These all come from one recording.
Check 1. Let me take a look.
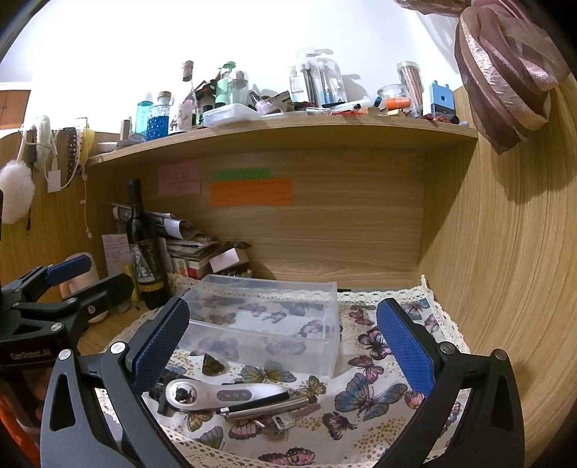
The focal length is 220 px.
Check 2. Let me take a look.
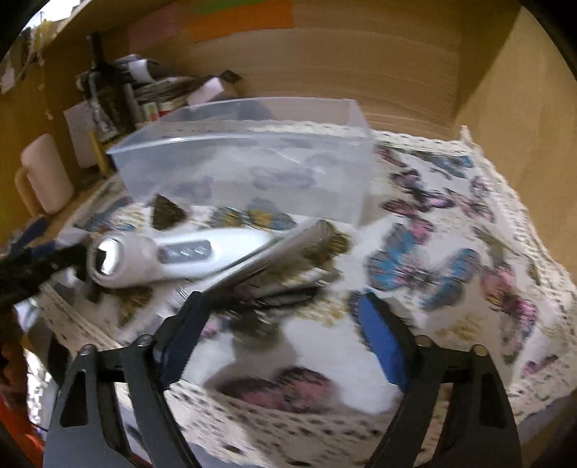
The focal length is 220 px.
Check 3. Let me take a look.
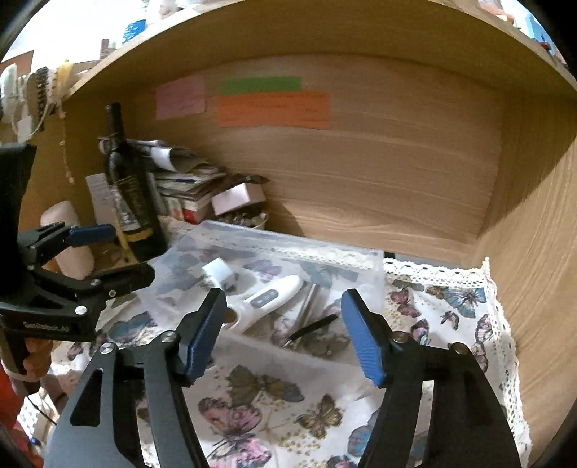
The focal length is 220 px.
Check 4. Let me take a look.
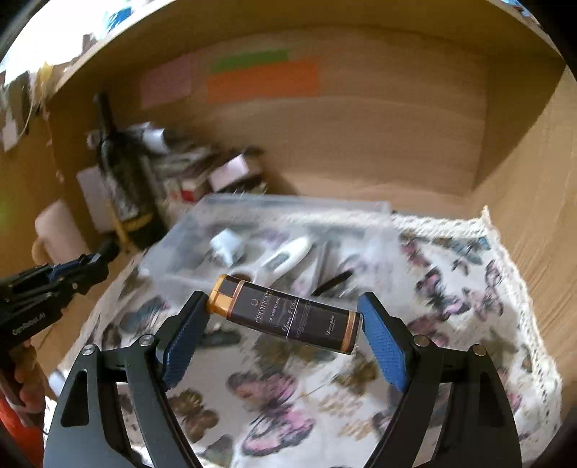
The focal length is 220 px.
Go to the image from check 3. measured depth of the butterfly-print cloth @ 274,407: 6.6 inches.
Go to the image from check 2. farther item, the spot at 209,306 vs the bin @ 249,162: The bin @ 249,162.
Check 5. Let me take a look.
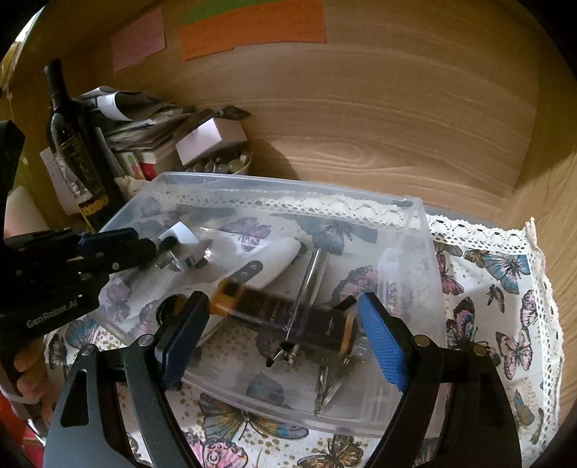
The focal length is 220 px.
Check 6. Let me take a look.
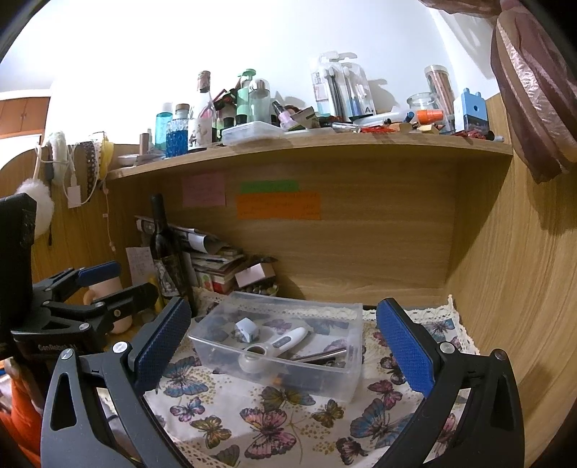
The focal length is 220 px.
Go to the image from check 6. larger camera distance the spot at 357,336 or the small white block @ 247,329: The small white block @ 247,329.
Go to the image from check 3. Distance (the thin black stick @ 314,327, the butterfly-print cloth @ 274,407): 4.0 inches.
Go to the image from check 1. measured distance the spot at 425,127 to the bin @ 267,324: 16.4 inches.
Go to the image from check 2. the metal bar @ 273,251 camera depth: 5.8 inches.
